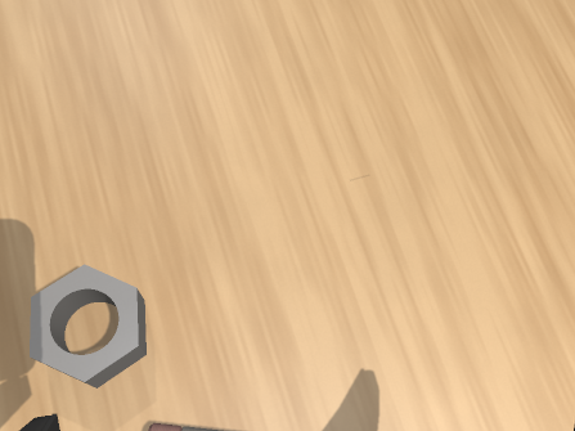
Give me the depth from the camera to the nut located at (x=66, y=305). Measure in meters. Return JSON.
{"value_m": 0.203}
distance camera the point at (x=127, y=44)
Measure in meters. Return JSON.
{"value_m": 0.253}
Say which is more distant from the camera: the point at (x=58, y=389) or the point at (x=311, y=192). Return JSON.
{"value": "point at (x=311, y=192)"}
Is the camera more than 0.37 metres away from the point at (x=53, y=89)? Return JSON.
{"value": false}
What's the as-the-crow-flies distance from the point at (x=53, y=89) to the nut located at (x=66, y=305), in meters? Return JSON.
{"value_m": 0.089}
